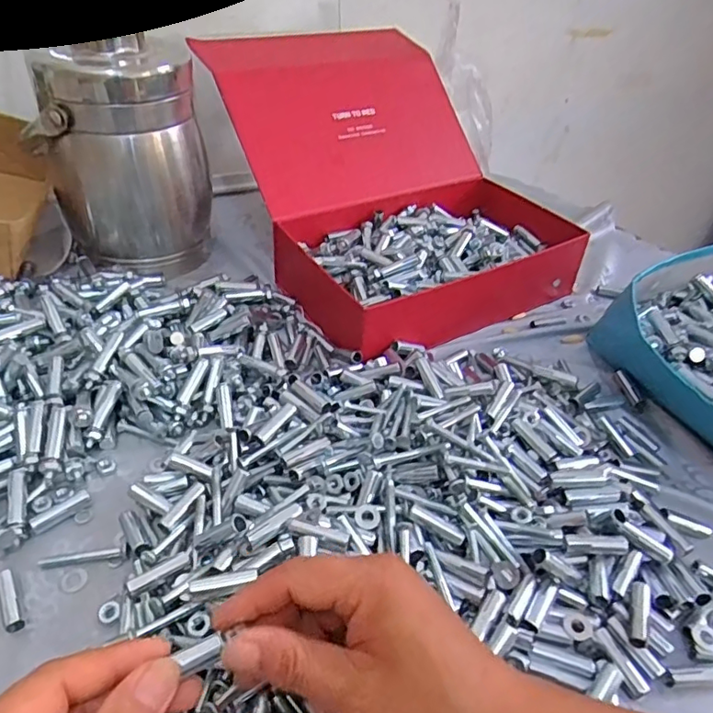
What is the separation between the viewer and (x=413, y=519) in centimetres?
37.6

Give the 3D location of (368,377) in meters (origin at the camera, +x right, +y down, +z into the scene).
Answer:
(0.011, 0.018, 0.485)

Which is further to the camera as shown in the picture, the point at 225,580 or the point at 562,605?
the point at 562,605

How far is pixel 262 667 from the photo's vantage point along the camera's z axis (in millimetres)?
248

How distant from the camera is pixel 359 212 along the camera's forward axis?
63.5cm

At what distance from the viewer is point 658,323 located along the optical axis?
0.479 meters

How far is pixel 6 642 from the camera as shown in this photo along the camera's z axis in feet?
1.092

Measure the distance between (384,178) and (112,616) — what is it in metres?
0.522

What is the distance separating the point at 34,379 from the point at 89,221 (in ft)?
0.657

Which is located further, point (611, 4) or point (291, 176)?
point (611, 4)

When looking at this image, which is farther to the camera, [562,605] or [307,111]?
[307,111]

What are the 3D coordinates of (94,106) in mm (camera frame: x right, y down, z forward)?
(-247, -236, 529)

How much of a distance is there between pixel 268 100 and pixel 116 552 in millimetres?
490

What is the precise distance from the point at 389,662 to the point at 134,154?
0.525m

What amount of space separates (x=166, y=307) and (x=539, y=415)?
35.4cm

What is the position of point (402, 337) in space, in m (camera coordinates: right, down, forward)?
(0.045, -0.018, 0.540)

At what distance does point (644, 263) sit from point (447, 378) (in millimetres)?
389

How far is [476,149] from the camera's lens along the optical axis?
0.816 m

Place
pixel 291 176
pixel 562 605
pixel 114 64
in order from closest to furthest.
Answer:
pixel 562 605 → pixel 114 64 → pixel 291 176

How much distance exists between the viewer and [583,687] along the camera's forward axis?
0.326 metres

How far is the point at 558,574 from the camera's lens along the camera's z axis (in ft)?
1.185

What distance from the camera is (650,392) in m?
0.513

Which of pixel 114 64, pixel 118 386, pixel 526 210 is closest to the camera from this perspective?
pixel 118 386
